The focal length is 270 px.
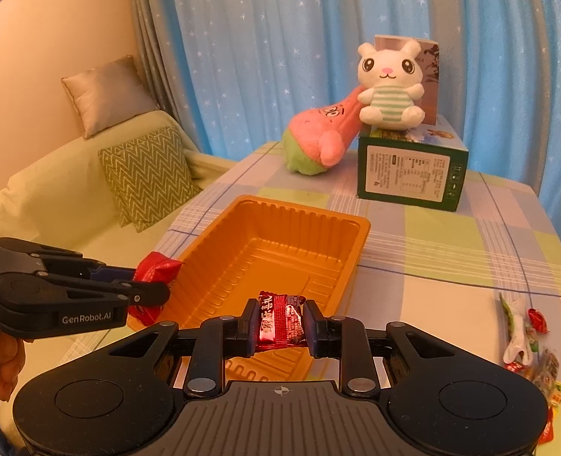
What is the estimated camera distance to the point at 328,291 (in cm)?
35.6

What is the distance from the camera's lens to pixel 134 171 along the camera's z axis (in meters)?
1.06

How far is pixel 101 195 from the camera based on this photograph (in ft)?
3.56

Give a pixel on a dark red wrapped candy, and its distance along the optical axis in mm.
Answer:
(282, 319), 132 mm

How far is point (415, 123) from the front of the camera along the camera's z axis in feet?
1.33

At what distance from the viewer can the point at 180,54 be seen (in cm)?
112.7

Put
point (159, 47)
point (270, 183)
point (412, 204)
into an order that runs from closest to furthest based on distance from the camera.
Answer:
point (412, 204), point (270, 183), point (159, 47)

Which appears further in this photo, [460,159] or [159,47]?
[159,47]

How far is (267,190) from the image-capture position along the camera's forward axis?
58.1cm

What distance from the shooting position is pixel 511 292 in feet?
0.96

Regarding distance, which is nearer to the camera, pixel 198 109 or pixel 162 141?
pixel 162 141

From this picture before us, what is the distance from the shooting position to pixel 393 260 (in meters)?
0.38

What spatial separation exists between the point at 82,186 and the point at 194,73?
749 mm

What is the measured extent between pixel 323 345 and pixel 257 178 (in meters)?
0.56

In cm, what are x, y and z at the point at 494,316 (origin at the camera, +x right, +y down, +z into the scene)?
(29.3, 11.6, 27.4)

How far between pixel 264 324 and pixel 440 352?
3.35 inches

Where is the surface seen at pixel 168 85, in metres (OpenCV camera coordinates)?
(-0.599, -0.776, 1.241)

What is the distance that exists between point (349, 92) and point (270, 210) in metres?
0.61
